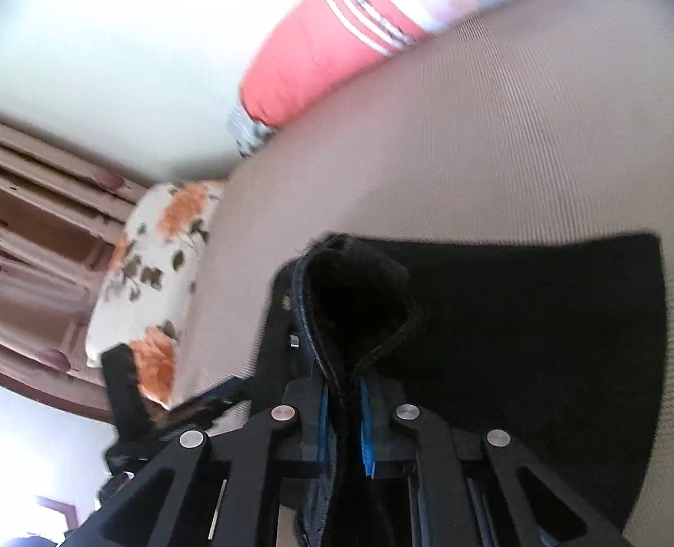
Prompt: Estimate the distance from the camera to the surface at x=151, y=247.
Response: 68.2 centimeters

Prompt: Length of the straight line joining the surface at x=231, y=232 and the pants at x=538, y=326?
Response: 53.2 centimeters

